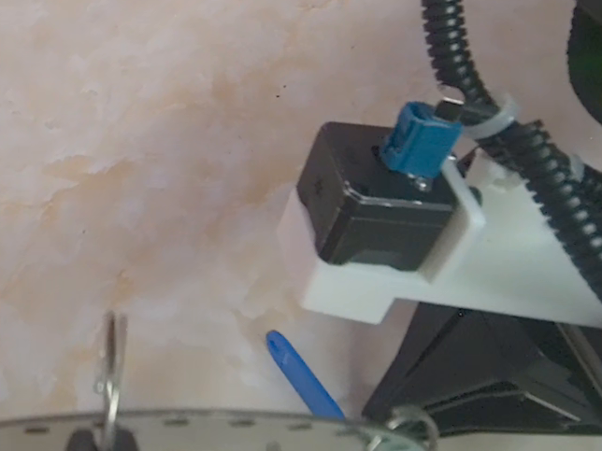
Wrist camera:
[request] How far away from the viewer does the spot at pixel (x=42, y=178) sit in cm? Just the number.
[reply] 32.8
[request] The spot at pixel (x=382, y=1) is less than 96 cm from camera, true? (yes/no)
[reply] yes
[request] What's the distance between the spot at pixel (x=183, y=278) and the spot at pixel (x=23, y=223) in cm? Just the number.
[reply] 9.0
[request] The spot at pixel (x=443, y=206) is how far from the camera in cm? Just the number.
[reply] 18.2
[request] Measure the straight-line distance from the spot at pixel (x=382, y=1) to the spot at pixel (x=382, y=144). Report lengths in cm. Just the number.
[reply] 24.8
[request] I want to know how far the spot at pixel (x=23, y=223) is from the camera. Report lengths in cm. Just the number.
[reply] 31.6
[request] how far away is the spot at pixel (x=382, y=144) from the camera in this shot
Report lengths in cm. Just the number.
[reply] 18.7
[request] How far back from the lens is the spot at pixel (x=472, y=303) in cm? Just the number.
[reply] 20.5
